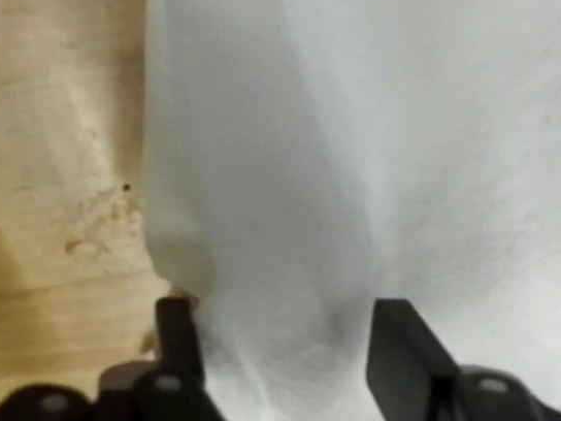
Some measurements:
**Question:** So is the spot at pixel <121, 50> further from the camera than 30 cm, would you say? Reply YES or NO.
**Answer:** NO

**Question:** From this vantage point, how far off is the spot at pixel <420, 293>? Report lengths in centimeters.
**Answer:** 17.8 cm

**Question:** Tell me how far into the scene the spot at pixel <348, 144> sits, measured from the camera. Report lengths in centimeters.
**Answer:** 16.0 cm

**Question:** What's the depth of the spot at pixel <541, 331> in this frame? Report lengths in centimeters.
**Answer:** 18.7 cm

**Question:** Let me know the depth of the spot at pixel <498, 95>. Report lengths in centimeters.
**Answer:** 16.3 cm

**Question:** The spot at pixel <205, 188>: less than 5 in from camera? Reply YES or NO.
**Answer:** NO

